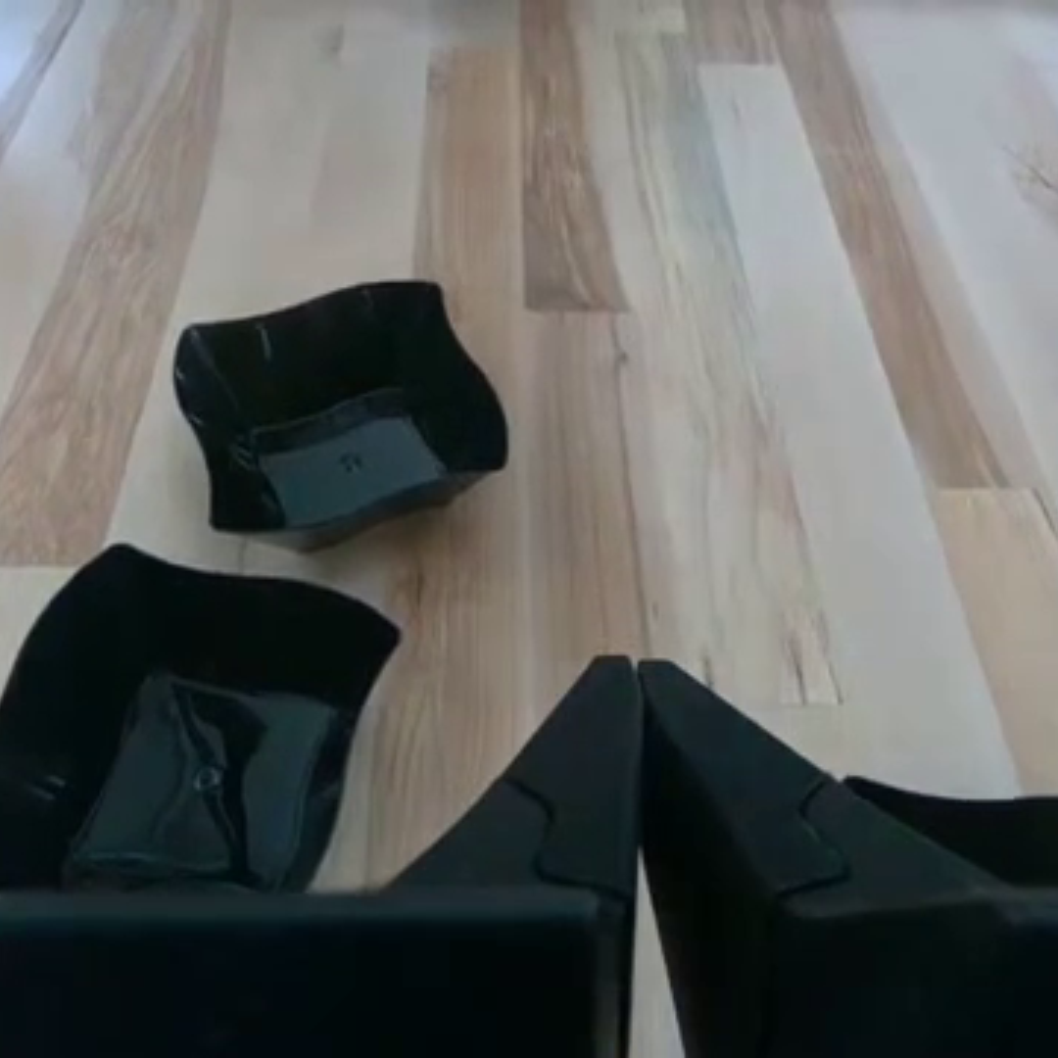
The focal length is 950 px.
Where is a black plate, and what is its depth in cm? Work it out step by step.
Location: (339, 398)
Edge pixels: (204, 450), (482, 376)
Span in pixels = √((482 - 204)² + (450 - 376)²) = 288 px
Real span ≈ 9.1 cm
Depth = focal length × real span / span in pixels = 950 × 9.1 / 288 = 30.0 cm
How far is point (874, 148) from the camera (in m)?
0.435
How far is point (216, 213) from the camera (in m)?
0.387
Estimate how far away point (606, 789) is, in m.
0.072
